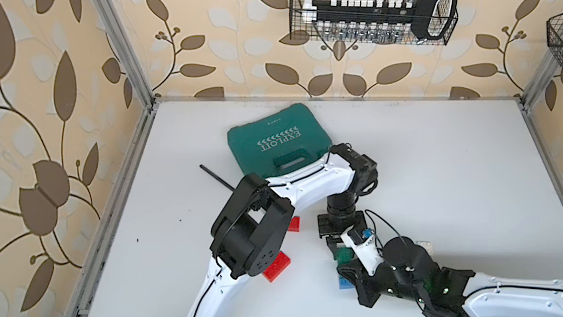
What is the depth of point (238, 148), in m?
1.066
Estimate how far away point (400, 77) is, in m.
1.204
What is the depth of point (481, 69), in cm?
117.0
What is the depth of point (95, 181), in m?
0.994
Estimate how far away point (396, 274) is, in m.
0.663
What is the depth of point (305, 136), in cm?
108.7
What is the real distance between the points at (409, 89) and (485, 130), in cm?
25.2
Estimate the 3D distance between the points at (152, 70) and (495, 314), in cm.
107.1
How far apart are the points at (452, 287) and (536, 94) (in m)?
0.820
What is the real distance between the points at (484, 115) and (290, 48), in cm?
61.5
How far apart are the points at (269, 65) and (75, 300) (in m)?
0.759
